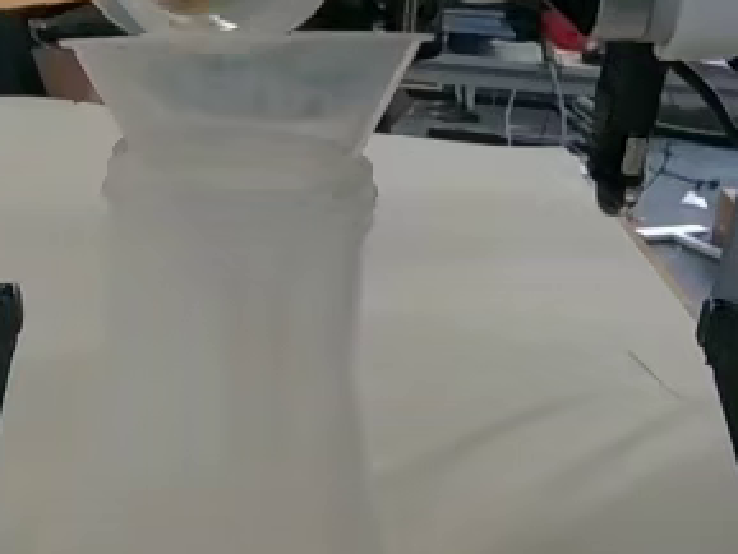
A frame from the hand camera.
How far back from the lens is the surface at (603, 542)? -> 301 mm
How far back from the lens is the surface at (409, 501)? -> 306 mm
How far back from the lens is the surface at (700, 49)? -> 188 mm
How far back from the lens is the surface at (580, 384)? -> 408 mm
How far back from the lens is the surface at (634, 16)? -> 184 mm
How far back from the lens is the surface at (570, 481)? -> 333 mm
How far back from the lens is the surface at (580, 460)? -> 347 mm
